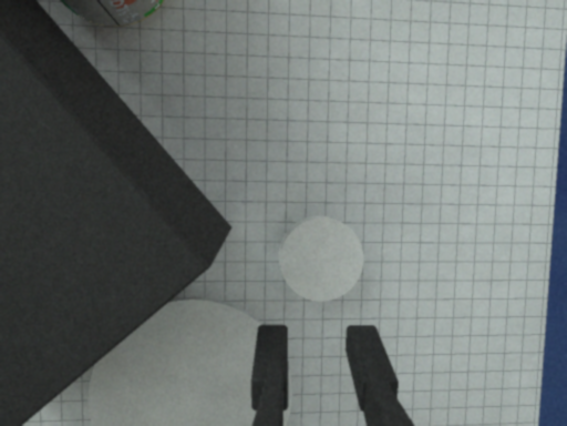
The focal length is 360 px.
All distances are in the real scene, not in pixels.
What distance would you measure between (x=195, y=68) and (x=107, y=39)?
39mm

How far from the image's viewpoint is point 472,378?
18.2 centimetres

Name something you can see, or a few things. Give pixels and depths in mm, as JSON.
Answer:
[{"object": "cap", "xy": [320, 257], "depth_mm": 159}, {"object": "coaster", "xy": [181, 369], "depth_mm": 166}]

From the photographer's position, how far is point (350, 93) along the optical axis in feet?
0.546

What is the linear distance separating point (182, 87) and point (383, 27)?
95mm

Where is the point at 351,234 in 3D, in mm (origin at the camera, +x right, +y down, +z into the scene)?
(30, 9, 159)

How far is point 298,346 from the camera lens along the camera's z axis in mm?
174

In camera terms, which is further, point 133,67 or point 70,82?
point 133,67

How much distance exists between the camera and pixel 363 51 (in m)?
0.165

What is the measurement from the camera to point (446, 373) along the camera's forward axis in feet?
0.593

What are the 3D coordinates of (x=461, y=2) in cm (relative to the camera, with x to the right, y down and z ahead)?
(8.2, -9.7, 16.7)

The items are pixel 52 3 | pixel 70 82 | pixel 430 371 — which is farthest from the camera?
pixel 430 371

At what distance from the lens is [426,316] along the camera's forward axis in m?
0.178

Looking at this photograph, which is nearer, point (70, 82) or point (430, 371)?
point (70, 82)

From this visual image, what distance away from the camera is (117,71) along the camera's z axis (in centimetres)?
15.8

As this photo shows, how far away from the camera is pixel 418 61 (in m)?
0.168

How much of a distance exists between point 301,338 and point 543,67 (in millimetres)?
173

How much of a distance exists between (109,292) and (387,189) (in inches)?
5.07
